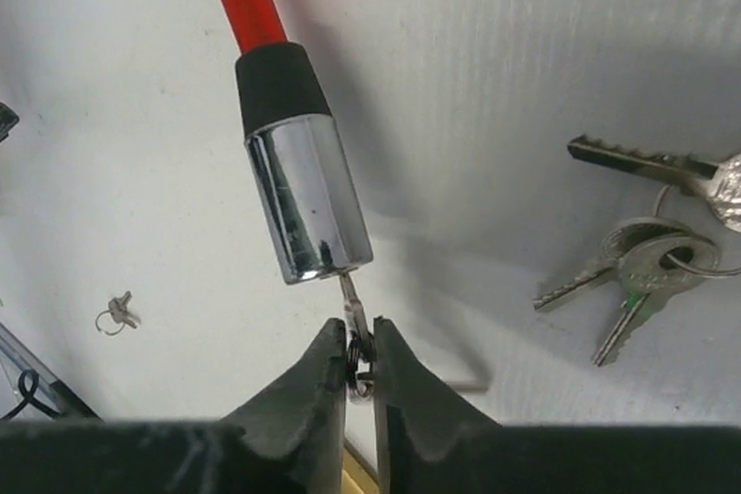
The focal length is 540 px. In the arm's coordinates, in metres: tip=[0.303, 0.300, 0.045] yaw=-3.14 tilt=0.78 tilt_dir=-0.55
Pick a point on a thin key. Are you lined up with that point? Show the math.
Thin key: at (651, 282)
Going straight down, the gripper lands at: (416, 292)
Error right in the picture ≈ 0.063 m
Error up in the picture ≈ 0.030 m
Picture right, in the arm's axes = (cos(yaw), sin(yaw)) = (cos(-3.14), sin(-3.14)) = (-1.000, -0.002)
Picture up, in the arm's axes = (-sin(yaw), cos(yaw)) = (0.002, -1.000)
Move = error right × picture right + error up × picture up = 0.063 × (-1.000, -0.002) + 0.030 × (0.002, -1.000) = (-0.063, -0.030) m
New position = tip + move = (0.303, 0.300) + (-0.063, -0.030) = (0.240, 0.270) m
Distance to move = √((-0.063)² + (-0.030)²) = 0.070 m
Lined up (within 0.02 m)? 0.070 ≥ 0.02, so no
